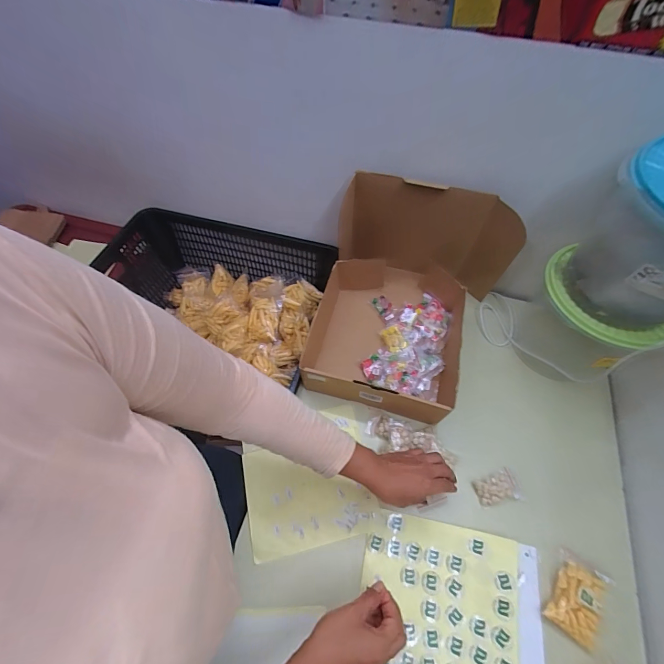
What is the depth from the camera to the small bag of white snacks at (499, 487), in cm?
56.0
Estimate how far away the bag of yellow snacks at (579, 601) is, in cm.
47.9
